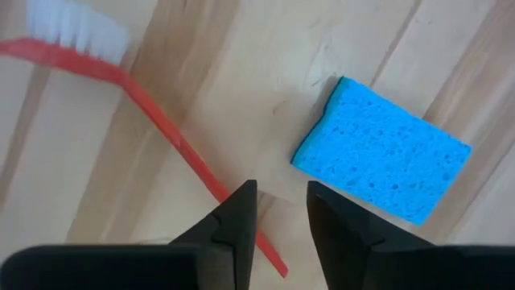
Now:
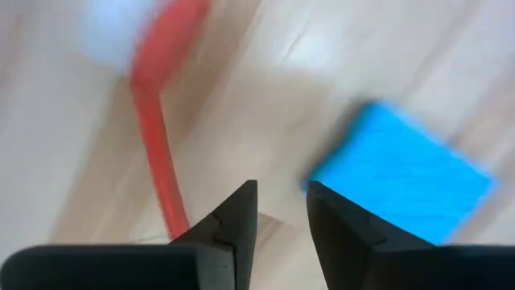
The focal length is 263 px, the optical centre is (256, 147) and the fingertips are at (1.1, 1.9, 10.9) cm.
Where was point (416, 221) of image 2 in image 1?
[399, 190]
